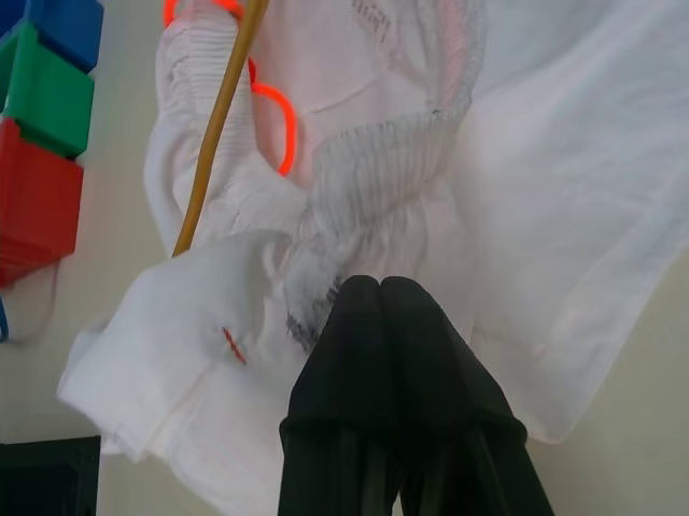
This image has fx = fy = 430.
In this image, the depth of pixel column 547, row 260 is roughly 16.4 centimeters.
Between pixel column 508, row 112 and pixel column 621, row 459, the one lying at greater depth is pixel column 508, row 112.
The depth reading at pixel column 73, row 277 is 39.9 centimeters.
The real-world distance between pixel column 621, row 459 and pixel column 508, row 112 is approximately 14.5 centimeters.
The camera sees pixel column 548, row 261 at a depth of 16.3 centimeters.
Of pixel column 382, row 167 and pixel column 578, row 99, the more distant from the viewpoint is pixel column 578, row 99.
